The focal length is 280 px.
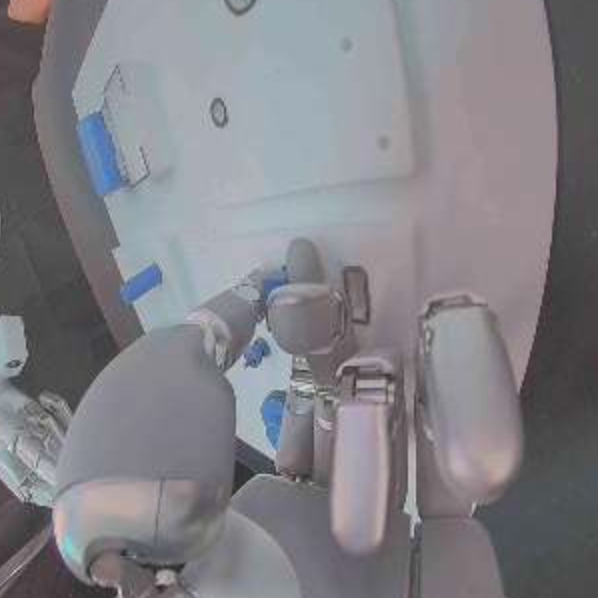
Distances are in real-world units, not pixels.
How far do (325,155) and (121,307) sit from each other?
1.503ft

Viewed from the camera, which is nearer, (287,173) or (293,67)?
(293,67)

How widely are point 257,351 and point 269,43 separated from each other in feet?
0.49

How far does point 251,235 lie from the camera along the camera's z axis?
151 millimetres

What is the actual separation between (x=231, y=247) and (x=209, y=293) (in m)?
0.05

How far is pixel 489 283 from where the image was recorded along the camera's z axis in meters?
0.09

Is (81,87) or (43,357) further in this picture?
(43,357)

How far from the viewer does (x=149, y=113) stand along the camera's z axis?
0.15 meters

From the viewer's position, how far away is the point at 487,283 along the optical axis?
3.60 inches

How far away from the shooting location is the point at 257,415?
0.835ft

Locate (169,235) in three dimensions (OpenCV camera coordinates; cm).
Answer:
(-10.6, -4.4, 20.3)

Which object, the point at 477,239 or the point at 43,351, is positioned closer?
the point at 477,239

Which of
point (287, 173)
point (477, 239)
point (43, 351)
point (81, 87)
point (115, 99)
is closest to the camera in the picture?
point (477, 239)

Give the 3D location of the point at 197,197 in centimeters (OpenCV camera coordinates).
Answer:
(-6.6, -5.5, 16.5)

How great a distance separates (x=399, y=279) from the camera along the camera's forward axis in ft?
0.35

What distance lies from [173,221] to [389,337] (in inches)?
6.69

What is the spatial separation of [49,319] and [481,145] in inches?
46.34

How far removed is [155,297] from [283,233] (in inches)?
6.95

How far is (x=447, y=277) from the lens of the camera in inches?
3.95

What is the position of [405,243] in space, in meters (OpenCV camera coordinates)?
(0.041, -0.018, 0.101)

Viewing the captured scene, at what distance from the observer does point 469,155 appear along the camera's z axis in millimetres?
79

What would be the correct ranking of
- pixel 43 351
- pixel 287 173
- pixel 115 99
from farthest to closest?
pixel 43 351, pixel 115 99, pixel 287 173

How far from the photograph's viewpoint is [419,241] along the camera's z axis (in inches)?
4.01
